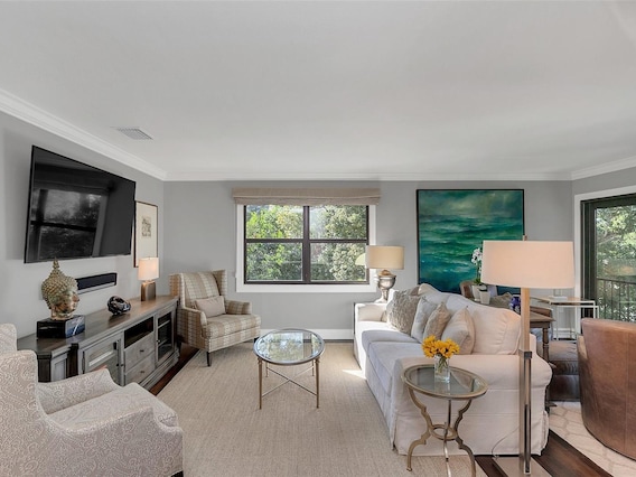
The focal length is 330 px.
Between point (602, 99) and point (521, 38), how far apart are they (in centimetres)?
121

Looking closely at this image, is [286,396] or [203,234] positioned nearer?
[286,396]

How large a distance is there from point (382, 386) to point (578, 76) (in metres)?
2.45

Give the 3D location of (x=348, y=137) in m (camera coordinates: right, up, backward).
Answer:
(0.28, 0.94, -3.11)

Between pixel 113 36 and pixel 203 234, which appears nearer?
pixel 113 36

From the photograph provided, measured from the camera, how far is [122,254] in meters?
3.54

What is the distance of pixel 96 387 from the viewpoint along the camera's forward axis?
198cm

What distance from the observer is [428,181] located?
488 cm

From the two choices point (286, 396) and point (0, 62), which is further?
point (286, 396)

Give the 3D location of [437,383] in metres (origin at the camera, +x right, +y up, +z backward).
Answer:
(0.72, -0.88, -2.05)

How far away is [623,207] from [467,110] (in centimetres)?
323

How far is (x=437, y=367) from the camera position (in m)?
2.11

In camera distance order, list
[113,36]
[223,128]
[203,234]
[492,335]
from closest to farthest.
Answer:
1. [113,36]
2. [492,335]
3. [223,128]
4. [203,234]

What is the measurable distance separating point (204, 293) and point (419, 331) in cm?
265

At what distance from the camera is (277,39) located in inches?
63.4

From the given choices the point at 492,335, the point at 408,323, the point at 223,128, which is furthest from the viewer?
the point at 408,323

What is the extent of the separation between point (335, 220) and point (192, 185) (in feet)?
7.02

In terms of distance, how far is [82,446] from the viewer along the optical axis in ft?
4.85

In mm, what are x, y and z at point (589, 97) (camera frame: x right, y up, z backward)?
(1840, 955, -2332)

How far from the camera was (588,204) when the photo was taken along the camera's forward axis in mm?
4724

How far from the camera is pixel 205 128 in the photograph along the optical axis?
2.84m

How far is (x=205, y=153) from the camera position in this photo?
3682 mm

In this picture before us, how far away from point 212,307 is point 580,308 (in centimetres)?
492
